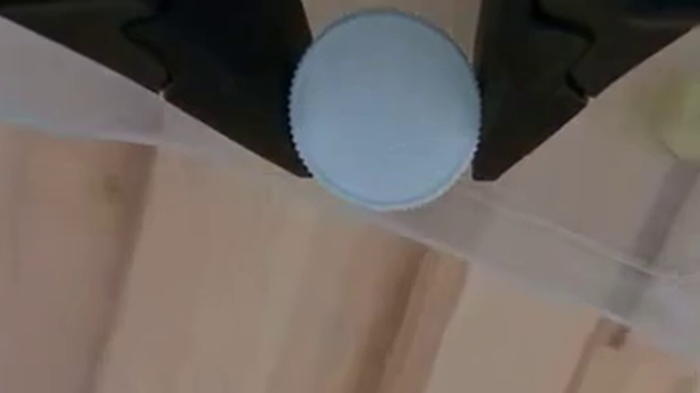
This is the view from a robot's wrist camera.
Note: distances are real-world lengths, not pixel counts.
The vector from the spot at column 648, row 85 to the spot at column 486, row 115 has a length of 114 millimetres.
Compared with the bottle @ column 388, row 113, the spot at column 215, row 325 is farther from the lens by 108 millimetres.
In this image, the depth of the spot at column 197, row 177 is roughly 193 millimetres.
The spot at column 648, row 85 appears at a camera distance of 177 millimetres.
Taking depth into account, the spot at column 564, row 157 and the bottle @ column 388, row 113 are 106 millimetres apart.
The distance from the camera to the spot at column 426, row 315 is 193 millimetres.
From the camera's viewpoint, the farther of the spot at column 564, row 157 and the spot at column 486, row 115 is the spot at column 564, row 157.
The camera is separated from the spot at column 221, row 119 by 87 millimetres.
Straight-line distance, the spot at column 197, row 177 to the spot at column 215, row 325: 44 millimetres.
